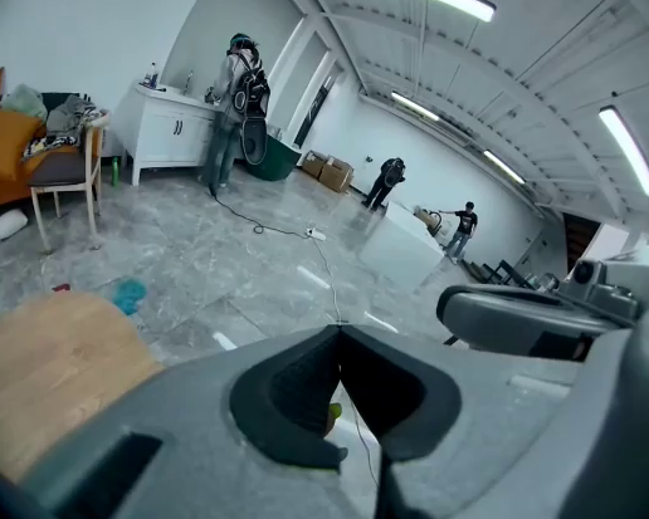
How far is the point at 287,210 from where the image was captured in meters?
2.190

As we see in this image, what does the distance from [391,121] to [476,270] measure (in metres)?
4.700

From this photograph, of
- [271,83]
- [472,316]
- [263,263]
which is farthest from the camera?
[271,83]

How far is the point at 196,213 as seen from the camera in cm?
137.8

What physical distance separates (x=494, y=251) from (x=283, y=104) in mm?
6507

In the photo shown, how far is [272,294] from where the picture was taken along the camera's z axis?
3.894 ft

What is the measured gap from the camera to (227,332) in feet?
2.861

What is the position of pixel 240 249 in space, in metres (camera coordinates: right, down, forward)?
(-0.616, -0.063, 1.349)

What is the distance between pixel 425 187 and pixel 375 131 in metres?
2.111

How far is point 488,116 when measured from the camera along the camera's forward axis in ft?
6.775

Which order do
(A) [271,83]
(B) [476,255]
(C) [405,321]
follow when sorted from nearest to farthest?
(C) [405,321], (A) [271,83], (B) [476,255]

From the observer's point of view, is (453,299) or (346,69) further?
(346,69)

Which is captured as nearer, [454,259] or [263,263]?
[263,263]

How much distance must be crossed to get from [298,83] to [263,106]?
2.038 meters

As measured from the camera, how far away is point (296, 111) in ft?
9.825

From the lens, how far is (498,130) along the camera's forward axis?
2.226 metres

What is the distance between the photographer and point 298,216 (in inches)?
86.88

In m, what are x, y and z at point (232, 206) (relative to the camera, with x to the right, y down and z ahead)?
(-0.902, -0.490, 1.701)

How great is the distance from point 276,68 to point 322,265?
2.945 metres

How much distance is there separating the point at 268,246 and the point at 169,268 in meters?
0.750

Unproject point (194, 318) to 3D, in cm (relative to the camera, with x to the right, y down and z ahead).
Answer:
(-62.8, 30.2, 83.0)

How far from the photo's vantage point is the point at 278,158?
2424 mm

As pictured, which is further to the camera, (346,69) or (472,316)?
(346,69)
